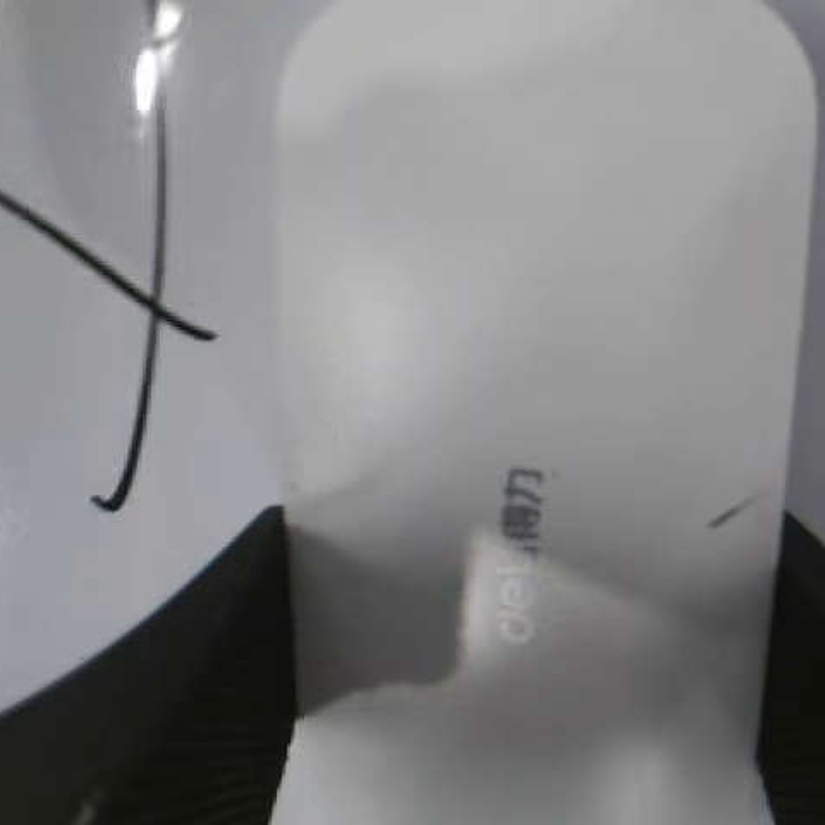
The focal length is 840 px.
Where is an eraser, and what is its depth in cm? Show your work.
Location: (531, 413)
Endpoints: (288, 411), (791, 413)
Size in pixels = √((791 - 288)² + (413 - 411)²) = 503 px
Real size ≈ 5.8 cm
Depth = focal length · real size / size in pixels = 840 · 5.8 / 503 = 9.7 cm
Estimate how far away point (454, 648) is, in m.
0.102
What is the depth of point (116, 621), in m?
0.150
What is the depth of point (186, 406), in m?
0.136
